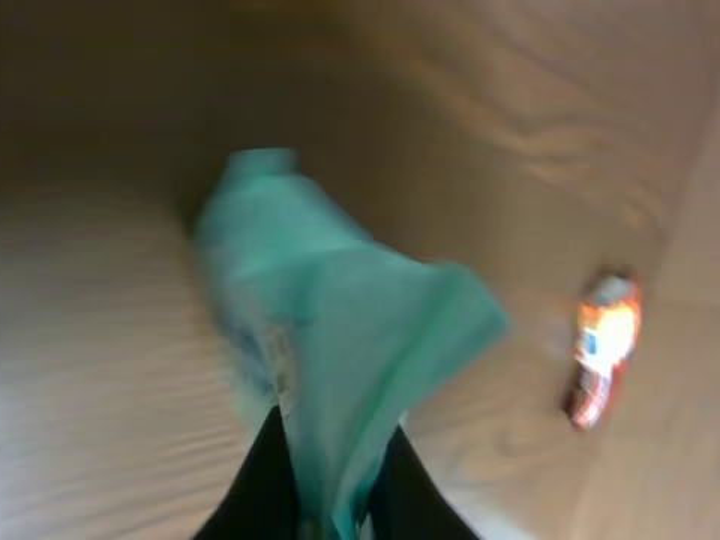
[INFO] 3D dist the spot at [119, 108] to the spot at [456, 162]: 160mm
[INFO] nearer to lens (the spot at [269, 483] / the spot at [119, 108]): the spot at [269, 483]
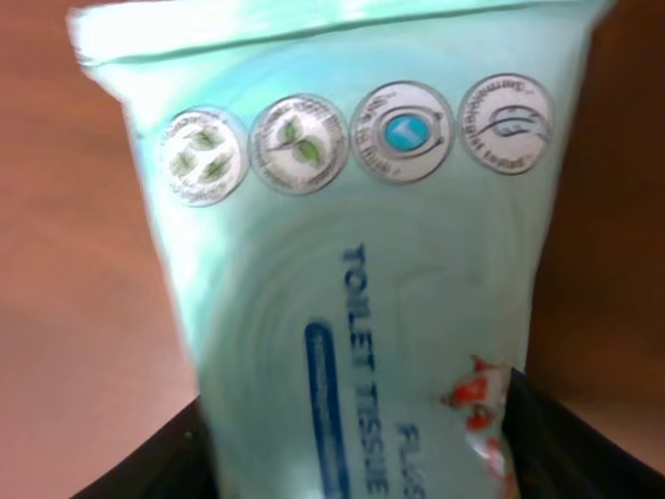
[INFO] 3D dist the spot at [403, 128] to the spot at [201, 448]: 60mm
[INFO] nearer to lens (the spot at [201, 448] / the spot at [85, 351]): the spot at [201, 448]
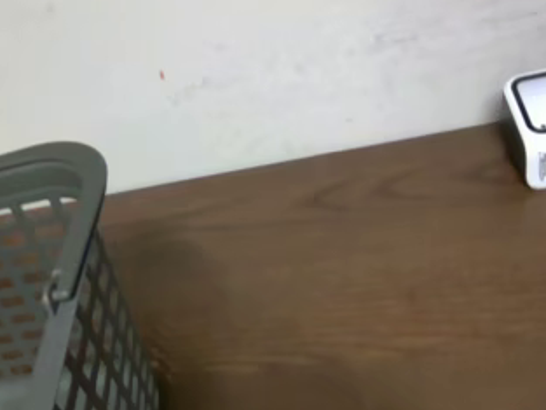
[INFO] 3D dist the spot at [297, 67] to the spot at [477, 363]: 413mm
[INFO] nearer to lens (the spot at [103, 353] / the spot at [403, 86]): the spot at [103, 353]
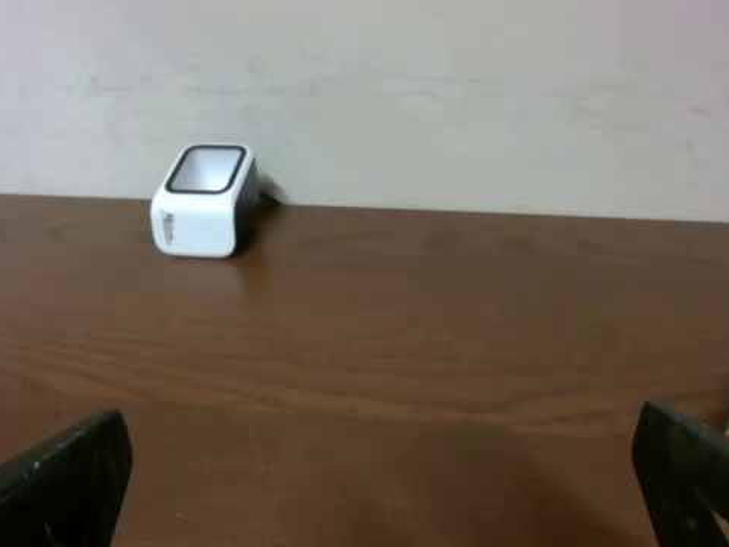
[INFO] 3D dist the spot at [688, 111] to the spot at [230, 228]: 498mm
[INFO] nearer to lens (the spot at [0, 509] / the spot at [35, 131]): the spot at [0, 509]
